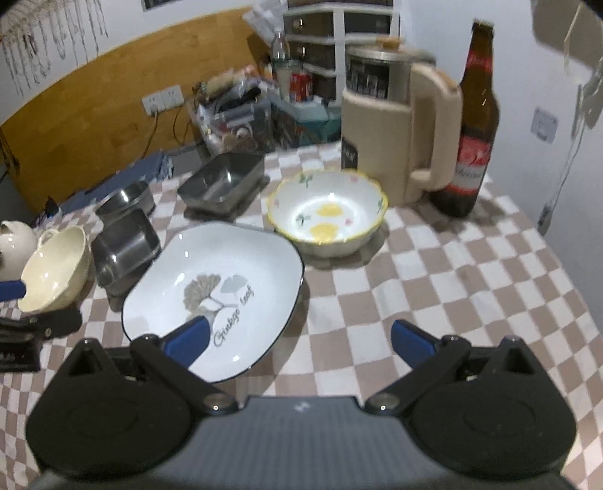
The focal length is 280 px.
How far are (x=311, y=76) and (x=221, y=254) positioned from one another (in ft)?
1.985

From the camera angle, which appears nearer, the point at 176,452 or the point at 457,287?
the point at 176,452

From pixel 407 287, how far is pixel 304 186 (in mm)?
203

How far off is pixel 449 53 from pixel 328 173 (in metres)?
0.474

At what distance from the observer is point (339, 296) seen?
30.4cm

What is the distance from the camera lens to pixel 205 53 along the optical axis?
0.866m

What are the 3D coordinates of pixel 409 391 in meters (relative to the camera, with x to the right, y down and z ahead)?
(0.026, 0.033, 0.060)

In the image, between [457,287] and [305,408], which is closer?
[305,408]

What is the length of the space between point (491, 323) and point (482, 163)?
0.198 meters

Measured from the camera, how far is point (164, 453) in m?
0.037

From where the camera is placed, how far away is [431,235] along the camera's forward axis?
1.136 feet

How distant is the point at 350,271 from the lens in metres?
0.324

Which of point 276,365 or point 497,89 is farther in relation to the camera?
point 497,89

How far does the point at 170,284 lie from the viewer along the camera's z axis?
323mm

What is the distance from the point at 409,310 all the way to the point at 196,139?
117.1 cm

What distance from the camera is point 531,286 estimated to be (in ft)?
0.900

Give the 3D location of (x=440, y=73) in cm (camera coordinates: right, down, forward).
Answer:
(14.9, -19.8, 22.7)

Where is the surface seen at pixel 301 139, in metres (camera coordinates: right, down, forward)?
(-0.001, -0.336, 0.753)

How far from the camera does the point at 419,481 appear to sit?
0.033 meters

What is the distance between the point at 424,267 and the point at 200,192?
365 millimetres

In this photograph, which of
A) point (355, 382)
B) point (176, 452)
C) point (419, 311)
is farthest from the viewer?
point (419, 311)

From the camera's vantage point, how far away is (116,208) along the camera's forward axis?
44.0 cm

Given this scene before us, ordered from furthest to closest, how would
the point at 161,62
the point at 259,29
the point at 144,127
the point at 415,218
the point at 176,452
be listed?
the point at 144,127, the point at 161,62, the point at 259,29, the point at 415,218, the point at 176,452
